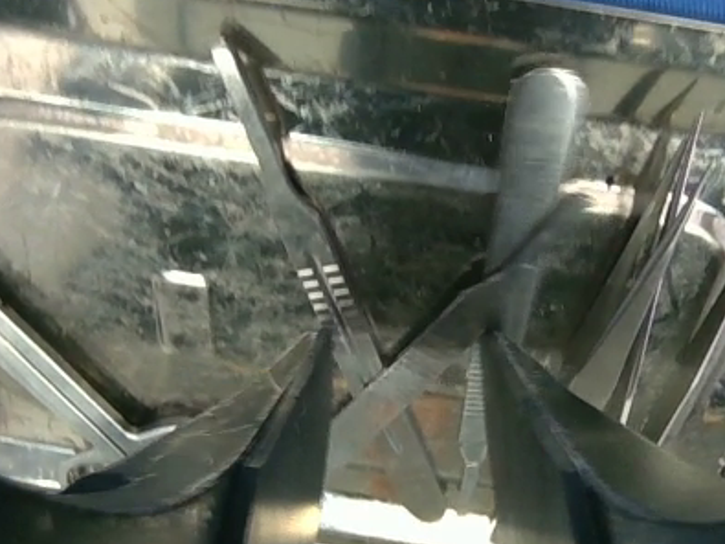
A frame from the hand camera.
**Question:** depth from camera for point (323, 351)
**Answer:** 13.5 centimetres

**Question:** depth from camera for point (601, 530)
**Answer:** 5.7 centimetres

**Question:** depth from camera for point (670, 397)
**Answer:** 15.4 centimetres

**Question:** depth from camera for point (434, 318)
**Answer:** 15.0 centimetres

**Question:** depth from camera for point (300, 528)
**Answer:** 10.6 centimetres

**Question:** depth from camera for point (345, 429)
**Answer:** 17.3 centimetres

